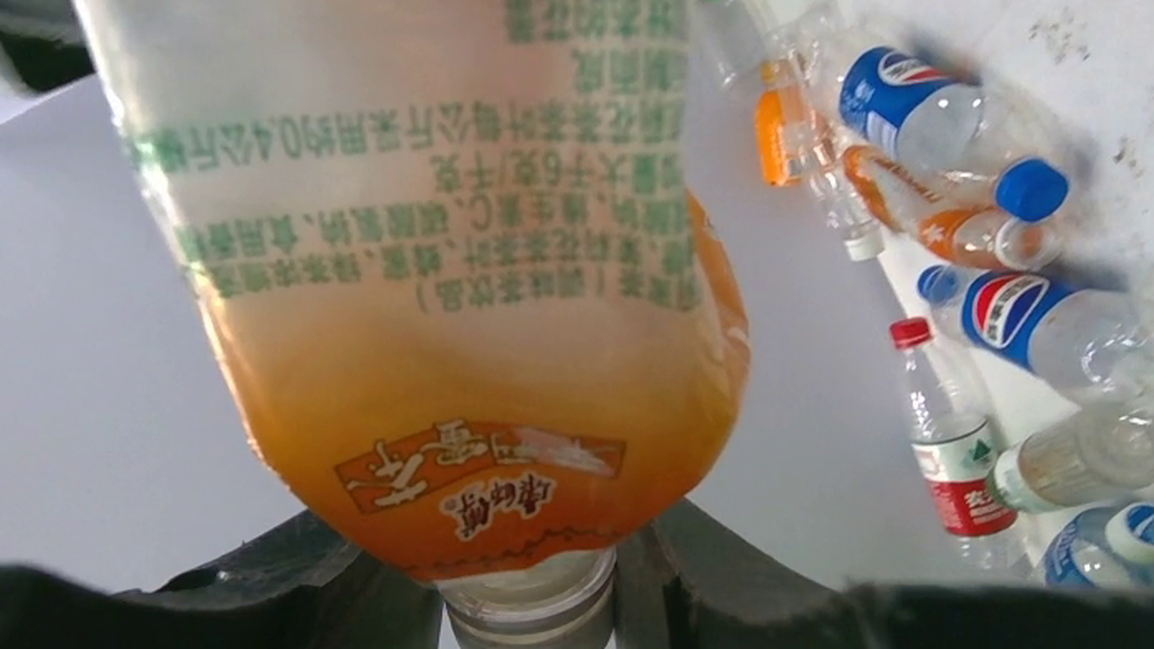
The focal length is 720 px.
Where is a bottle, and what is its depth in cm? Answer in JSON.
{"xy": [946, 408], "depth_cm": 60.9}
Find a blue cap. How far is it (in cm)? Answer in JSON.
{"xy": [1034, 185], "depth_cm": 37.4}
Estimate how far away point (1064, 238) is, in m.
0.398
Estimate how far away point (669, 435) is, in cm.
7.5
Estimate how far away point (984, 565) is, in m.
0.622
